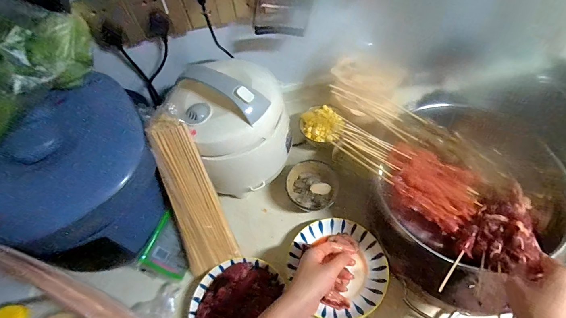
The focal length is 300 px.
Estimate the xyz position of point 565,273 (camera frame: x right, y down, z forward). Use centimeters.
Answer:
(30.4, 12.4, 32.3)

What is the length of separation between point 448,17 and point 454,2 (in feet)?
0.105

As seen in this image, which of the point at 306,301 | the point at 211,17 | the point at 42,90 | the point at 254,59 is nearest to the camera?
the point at 306,301

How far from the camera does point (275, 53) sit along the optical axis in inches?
28.56

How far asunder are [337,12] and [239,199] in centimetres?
49.6

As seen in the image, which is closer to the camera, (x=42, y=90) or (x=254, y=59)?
(x=42, y=90)

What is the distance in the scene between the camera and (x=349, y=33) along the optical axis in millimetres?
739

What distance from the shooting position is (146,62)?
591 millimetres

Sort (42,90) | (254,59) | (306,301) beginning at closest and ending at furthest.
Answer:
(306,301) < (42,90) < (254,59)

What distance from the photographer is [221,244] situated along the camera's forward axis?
55.3 centimetres

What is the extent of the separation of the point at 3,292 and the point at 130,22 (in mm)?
522

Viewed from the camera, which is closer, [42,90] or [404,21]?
[42,90]

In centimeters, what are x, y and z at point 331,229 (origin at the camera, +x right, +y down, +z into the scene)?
(9.6, 13.8, 58.7)

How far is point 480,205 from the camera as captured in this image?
1.684 feet

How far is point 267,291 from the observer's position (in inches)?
20.53

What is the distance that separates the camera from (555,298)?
0.316 meters

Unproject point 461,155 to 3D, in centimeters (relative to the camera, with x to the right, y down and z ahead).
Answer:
(33.0, -0.6, 55.5)

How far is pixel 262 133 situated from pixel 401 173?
0.808ft

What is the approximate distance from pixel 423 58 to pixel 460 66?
0.298ft

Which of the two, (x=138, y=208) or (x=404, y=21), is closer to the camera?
(x=138, y=208)

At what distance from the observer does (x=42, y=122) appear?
1.659 feet

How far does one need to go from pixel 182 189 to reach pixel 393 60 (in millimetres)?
584

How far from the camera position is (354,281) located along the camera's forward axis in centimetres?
55.1
